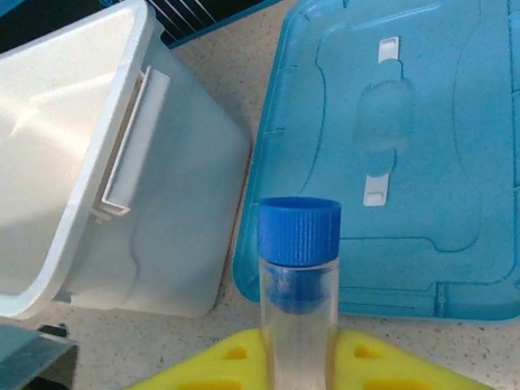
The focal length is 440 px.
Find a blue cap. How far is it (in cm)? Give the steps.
Position in the image: (298, 228)
Edges: (258, 231), (339, 231)
Size in the image = 339 - 258 = 81 px
Physical size ≈ 1.5 cm
Depth = focal length * physical size / size in the image = 440 * 1.5 / 81 = 8.1 cm
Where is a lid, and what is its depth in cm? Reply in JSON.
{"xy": [405, 112], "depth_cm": 36.4}
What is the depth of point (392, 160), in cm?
35.2
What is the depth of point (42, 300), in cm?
24.2
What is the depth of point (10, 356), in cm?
10.7
